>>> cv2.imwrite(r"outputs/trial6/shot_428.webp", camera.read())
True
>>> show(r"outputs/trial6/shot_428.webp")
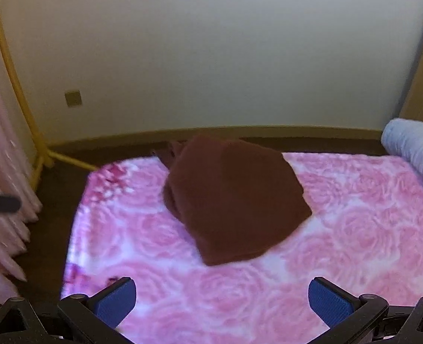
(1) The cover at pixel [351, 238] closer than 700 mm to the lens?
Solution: Yep.
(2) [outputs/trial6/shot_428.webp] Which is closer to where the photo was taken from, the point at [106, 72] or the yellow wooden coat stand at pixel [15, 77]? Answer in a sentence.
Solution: It looks like the yellow wooden coat stand at pixel [15, 77] is nearer.
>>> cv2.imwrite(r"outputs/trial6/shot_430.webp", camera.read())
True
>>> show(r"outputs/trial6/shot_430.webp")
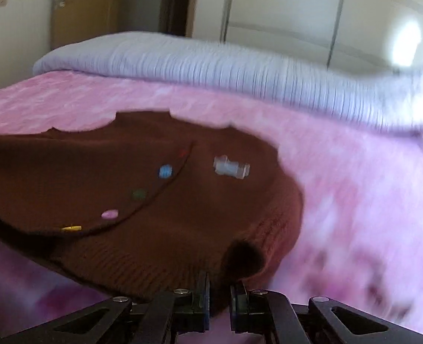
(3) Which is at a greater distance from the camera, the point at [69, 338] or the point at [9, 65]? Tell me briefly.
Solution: Farther: the point at [9, 65]
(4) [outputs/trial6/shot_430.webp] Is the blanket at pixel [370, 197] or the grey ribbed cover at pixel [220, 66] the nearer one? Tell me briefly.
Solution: The blanket, by the look of it.
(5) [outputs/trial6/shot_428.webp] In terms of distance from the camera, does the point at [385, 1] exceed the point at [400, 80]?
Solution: Nope.
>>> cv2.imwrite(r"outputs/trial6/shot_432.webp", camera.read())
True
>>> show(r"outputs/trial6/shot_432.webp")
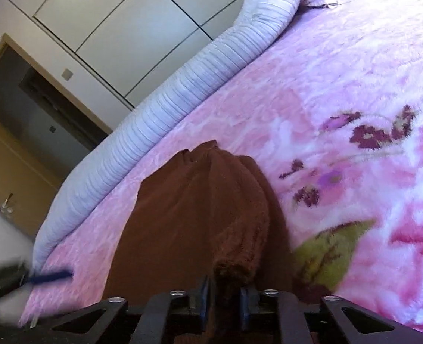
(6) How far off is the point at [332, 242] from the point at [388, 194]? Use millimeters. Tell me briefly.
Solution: They're about 58 mm apart.
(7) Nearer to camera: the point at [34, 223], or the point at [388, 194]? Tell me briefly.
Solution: That would be the point at [388, 194].
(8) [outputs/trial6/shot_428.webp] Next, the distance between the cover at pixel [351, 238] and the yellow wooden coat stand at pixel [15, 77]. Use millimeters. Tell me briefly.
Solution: Looks like 1243 mm.
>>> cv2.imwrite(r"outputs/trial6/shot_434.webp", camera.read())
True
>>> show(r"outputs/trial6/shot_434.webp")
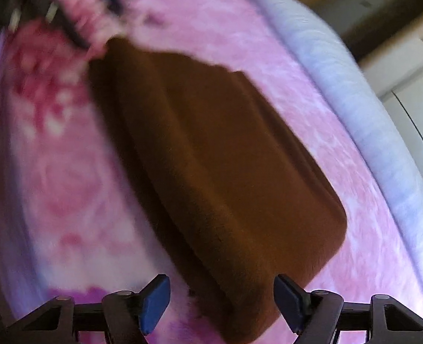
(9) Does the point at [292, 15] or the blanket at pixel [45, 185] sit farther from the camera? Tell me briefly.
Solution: the point at [292, 15]
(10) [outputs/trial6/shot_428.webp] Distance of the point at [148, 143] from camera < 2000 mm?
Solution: Yep.
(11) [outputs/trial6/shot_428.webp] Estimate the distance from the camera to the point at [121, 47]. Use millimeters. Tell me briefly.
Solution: It's about 1143 mm away.
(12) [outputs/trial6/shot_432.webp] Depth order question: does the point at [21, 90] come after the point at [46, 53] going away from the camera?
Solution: Yep.
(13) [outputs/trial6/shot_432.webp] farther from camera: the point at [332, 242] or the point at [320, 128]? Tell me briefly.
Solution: I think the point at [320, 128].
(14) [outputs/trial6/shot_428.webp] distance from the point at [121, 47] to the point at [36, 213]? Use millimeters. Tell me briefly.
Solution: Roughly 865 mm in a straight line.
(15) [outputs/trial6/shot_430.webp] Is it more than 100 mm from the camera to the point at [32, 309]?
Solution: Yep.
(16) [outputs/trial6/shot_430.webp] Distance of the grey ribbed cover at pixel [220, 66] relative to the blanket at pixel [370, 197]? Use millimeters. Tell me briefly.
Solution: Around 613 mm.
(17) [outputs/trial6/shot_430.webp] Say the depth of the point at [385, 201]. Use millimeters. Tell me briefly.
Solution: 430 mm from the camera.
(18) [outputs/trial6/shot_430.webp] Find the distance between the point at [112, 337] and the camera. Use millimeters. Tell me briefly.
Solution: 63 mm, roughly.
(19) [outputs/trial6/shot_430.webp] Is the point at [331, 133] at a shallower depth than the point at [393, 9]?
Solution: Yep.
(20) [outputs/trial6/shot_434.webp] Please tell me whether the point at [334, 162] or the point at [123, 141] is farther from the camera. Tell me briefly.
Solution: Probably the point at [334, 162].
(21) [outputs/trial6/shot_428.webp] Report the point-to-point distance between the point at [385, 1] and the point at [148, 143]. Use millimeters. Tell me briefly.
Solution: Roughly 1500 mm in a straight line.
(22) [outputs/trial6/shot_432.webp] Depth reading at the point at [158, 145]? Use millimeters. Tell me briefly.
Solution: Close to 871 mm.
